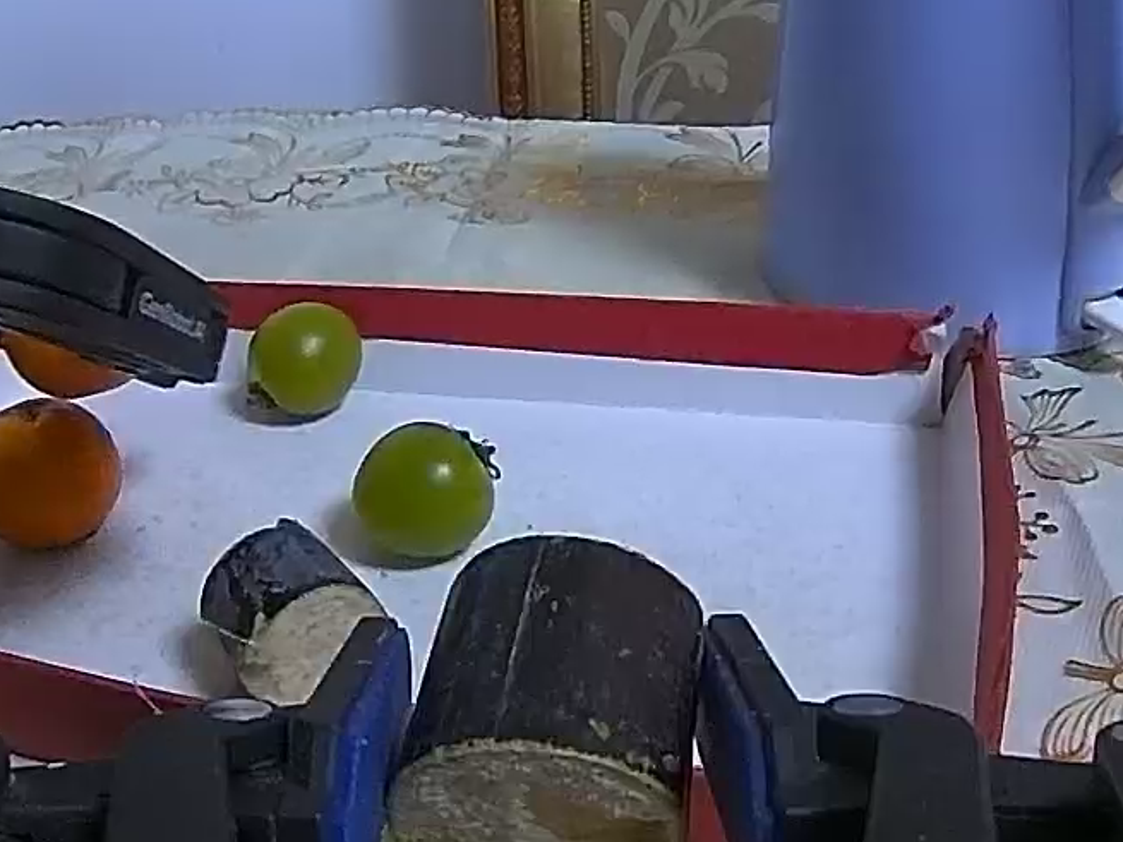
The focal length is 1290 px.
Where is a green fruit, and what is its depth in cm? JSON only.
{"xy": [426, 496], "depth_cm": 31.1}
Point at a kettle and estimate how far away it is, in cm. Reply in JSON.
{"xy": [978, 124], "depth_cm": 39.6}
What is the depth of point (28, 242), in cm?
20.0
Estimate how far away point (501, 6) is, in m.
0.925
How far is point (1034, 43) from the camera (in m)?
0.382
